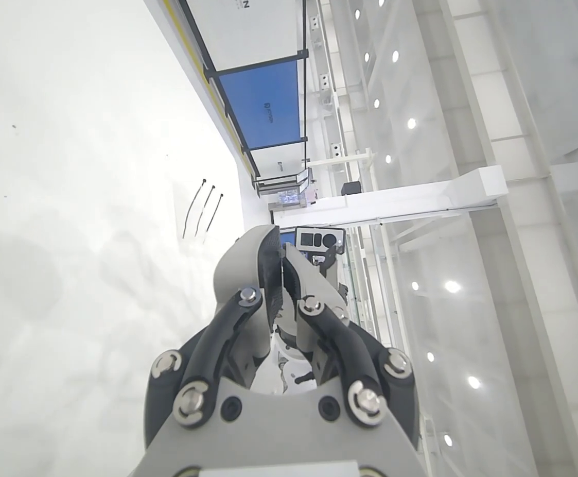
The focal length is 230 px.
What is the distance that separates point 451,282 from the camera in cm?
359.1

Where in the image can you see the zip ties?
(204,207)

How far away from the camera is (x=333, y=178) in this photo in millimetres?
4503

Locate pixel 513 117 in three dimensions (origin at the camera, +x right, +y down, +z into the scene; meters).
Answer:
(2.695, -1.477, 2.890)

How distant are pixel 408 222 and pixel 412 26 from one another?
3017 mm

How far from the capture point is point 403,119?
155.00 inches

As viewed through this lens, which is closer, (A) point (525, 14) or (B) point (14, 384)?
(B) point (14, 384)

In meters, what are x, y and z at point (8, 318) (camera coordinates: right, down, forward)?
(-0.170, 0.048, 0.131)

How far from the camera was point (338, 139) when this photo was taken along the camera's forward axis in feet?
14.534

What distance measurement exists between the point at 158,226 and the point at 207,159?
0.243 m

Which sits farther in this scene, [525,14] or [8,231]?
[525,14]

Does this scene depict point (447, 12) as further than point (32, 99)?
Yes

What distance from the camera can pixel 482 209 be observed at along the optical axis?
3160 mm

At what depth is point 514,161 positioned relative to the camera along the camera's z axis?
2828 millimetres

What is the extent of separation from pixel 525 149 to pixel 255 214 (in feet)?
10.797

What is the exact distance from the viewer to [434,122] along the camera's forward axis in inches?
135.79

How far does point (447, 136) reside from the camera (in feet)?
10.878

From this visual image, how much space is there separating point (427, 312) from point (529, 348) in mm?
1265
